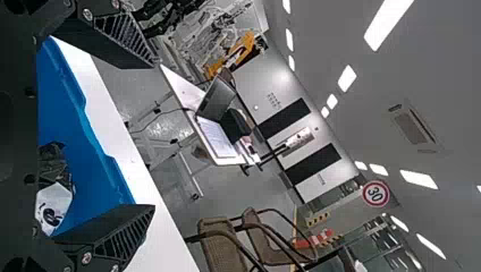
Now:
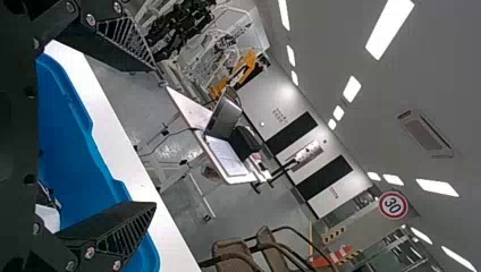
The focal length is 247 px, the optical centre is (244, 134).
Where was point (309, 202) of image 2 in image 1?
[296, 187]
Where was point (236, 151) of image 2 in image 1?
[227, 133]
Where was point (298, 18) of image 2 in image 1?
[300, 1]
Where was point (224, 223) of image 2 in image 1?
[210, 202]
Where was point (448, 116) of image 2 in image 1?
[436, 111]
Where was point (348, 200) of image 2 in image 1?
[334, 187]
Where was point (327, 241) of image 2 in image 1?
[310, 225]
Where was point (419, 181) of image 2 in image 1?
[402, 173]
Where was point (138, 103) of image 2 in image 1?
[131, 79]
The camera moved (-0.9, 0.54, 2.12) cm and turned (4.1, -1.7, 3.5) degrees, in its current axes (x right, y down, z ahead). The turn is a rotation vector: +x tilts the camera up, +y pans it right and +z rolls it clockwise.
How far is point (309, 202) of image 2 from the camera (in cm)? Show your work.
Match in image 1: (296, 187)
Lens distortion: small
With the camera's turn undone = (296, 187) rotated by (-4.1, 1.7, -3.5) degrees = (308, 203)
Parallax in x = 308 − 309 = -1 px, too small to triangulate
Depth ≈ 901.4 cm
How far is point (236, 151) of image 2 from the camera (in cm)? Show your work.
Match in image 1: (227, 133)
Lens distortion: small
With the camera's turn undone = (227, 133) rotated by (-4.1, 1.7, -3.5) degrees = (235, 151)
Parallax in x = 235 − 236 = -1 px, too small to triangulate
Depth ≈ 152.5 cm
